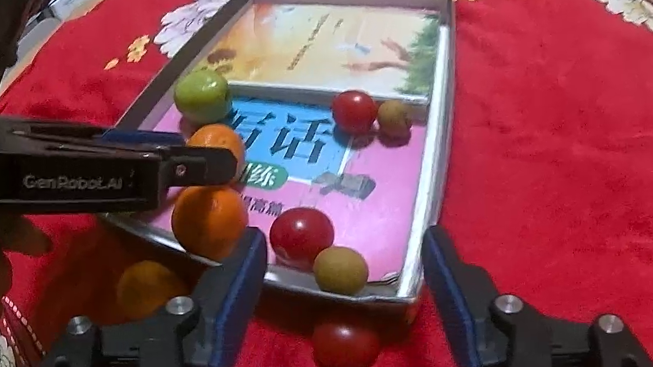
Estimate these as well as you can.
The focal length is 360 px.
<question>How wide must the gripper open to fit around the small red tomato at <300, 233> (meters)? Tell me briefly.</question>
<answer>0.03 m</answer>
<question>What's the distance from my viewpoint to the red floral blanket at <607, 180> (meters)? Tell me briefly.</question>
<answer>Depth: 0.19 m.</answer>
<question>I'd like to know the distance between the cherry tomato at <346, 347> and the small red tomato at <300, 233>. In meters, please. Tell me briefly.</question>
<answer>My estimate is 0.06 m.</answer>
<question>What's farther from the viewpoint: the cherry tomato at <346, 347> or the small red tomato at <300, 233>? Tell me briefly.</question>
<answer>The small red tomato lies farther out.</answer>
